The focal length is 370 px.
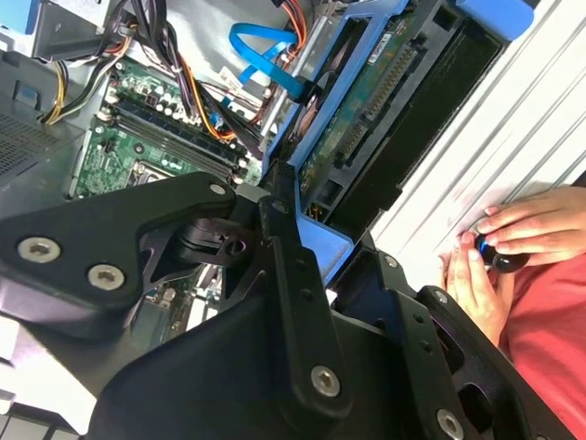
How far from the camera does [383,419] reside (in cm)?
7.3

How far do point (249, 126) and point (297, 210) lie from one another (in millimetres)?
233

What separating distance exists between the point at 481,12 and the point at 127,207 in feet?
0.351

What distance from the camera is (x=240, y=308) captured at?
0.275ft

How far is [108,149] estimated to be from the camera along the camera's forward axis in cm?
40.0

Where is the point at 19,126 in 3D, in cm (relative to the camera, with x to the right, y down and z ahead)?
(-26.7, -9.1, 35.2)

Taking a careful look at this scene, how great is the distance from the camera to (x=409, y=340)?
87 millimetres

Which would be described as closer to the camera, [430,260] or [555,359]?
[430,260]

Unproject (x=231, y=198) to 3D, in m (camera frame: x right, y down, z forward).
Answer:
(-0.019, -0.007, 0.116)

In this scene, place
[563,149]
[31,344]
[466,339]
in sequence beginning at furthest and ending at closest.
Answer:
[563,149]
[466,339]
[31,344]

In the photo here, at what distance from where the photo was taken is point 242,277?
0.375 ft

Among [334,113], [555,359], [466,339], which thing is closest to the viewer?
[466,339]

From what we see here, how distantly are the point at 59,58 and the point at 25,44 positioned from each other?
26 mm

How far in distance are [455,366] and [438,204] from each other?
40.3 centimetres

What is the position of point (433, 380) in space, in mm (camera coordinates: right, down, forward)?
(30, 35, 79)

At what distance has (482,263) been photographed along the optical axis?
0.466 metres

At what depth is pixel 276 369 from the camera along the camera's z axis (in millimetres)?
70

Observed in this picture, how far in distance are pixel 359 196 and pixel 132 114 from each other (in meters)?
0.335

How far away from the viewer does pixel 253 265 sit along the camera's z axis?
10.7 cm

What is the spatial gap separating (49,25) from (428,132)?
0.246 metres

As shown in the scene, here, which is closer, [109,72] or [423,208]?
[109,72]

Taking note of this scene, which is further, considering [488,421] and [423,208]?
[423,208]

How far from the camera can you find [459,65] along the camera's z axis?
0.108 metres
